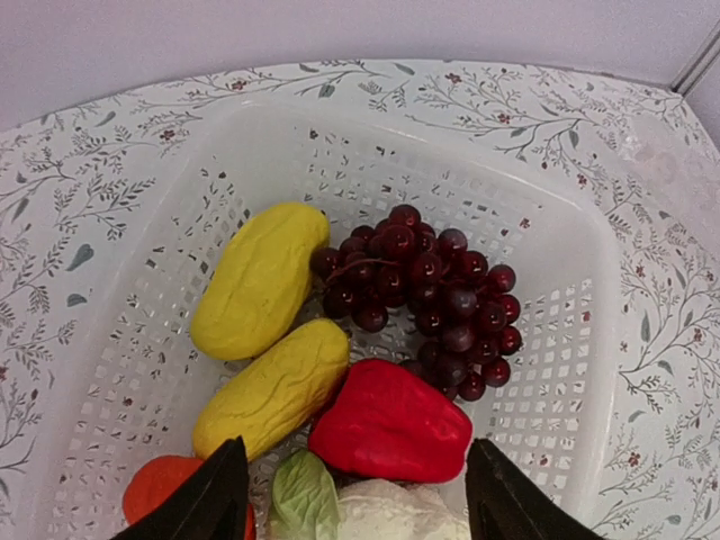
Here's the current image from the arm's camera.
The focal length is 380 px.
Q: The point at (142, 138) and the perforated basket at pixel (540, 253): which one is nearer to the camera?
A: the perforated basket at pixel (540, 253)
